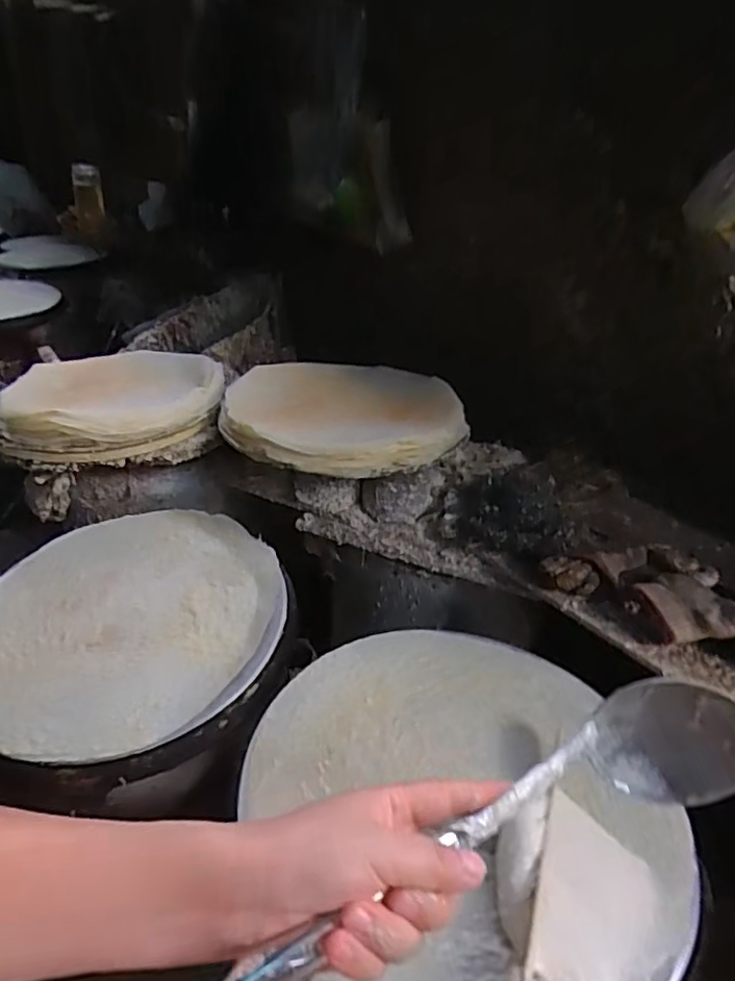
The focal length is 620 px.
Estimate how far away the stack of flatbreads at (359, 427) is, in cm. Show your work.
Edges: (218, 414), (469, 428)
Actual span: about 38.9 cm
Span in pixels = sqrt((469 - 218)^2 + (428 - 414)^2) = 251 px
Distance from the camera = focal length * actual span / span in pixels = 620 * 38.9 / 251 = 96.1 cm
